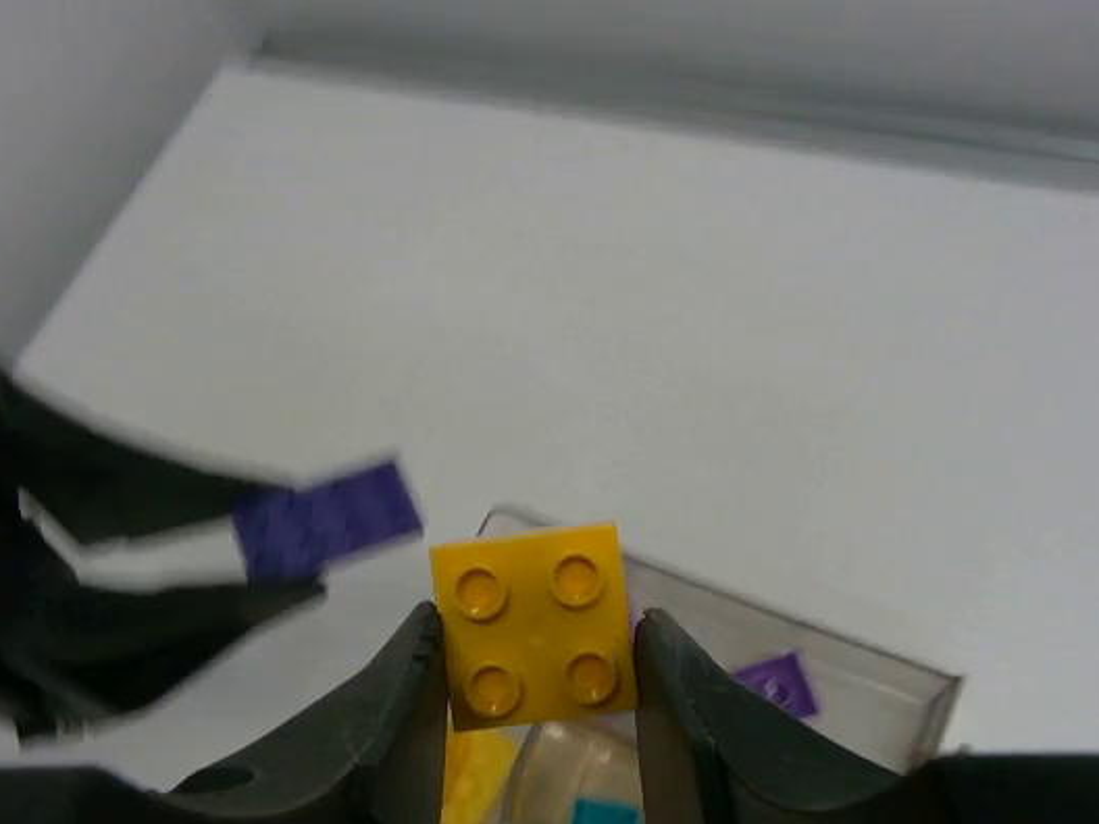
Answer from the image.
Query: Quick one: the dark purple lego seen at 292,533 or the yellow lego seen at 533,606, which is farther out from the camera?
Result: The dark purple lego.
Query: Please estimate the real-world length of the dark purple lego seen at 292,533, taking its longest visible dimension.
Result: Approx. 0.062 m.
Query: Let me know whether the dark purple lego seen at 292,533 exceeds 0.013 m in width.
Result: Yes.
